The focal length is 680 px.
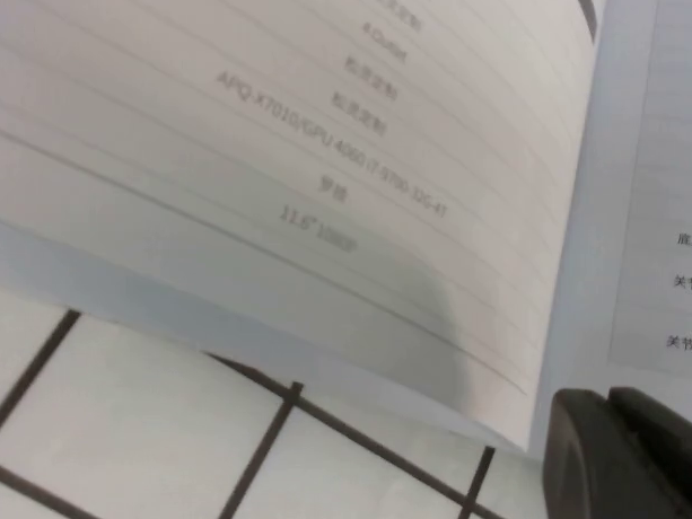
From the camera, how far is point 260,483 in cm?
17.1

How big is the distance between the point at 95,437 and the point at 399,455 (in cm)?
7.8

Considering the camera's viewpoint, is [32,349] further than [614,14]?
No

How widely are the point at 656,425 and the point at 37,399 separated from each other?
130 millimetres

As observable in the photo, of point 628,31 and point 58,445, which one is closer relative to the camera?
point 58,445

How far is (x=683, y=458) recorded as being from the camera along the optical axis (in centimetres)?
8.8

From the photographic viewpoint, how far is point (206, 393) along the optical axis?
17.1 centimetres

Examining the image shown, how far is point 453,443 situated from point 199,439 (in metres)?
0.071

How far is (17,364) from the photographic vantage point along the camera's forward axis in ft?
0.516

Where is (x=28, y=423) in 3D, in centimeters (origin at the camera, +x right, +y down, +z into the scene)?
(-7.3, 3.8, 15.6)

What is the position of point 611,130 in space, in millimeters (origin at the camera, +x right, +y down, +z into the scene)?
(82, -40, 215)

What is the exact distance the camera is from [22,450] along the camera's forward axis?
0.154 metres

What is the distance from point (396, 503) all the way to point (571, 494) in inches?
3.65

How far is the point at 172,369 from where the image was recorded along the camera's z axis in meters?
0.170

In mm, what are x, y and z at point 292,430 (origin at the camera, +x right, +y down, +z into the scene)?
(-14, 44, 177)

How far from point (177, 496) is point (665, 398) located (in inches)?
5.17

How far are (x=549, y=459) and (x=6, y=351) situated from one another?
120mm

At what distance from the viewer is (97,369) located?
16.4 cm

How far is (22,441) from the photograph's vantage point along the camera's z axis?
155 millimetres

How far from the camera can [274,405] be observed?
0.176m

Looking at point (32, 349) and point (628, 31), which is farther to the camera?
point (628, 31)
